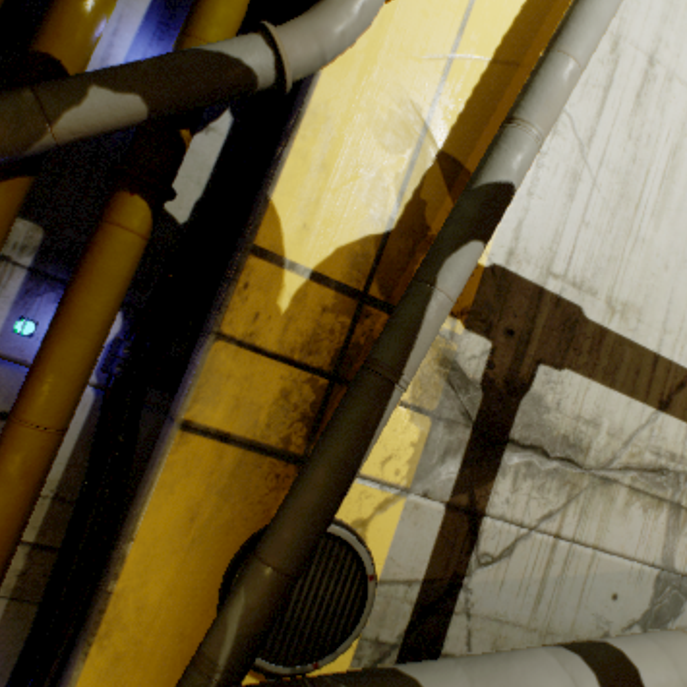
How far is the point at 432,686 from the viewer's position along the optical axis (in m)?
2.41

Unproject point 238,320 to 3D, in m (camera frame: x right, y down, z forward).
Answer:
(-0.51, -0.12, 3.21)

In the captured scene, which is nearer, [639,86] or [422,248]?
[422,248]

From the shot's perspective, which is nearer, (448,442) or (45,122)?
(45,122)

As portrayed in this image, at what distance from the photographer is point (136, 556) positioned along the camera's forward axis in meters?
3.08

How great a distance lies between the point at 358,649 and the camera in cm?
345

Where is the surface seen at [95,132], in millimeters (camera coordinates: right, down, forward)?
(-1007, -876, 2686)

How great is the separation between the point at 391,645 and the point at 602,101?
3.64m

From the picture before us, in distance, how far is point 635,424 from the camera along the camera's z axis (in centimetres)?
406

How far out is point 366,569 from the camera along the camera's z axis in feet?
11.0

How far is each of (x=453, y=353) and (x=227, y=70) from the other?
6.23 feet

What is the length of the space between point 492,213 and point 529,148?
42cm

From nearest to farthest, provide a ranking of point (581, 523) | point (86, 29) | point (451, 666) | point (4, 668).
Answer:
point (451, 666)
point (86, 29)
point (4, 668)
point (581, 523)

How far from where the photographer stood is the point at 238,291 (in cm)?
321

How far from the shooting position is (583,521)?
3.93 metres

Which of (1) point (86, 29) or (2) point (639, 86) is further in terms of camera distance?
(2) point (639, 86)

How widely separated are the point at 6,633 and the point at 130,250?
6.64ft

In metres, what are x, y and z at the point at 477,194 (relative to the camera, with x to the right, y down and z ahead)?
(0.69, -0.76, 3.10)

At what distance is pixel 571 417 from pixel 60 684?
3.19 m

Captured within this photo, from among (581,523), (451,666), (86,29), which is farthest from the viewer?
(581,523)

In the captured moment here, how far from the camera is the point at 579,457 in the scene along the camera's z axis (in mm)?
3917

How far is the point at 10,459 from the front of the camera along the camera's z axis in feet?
9.69

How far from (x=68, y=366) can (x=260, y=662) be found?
173 centimetres
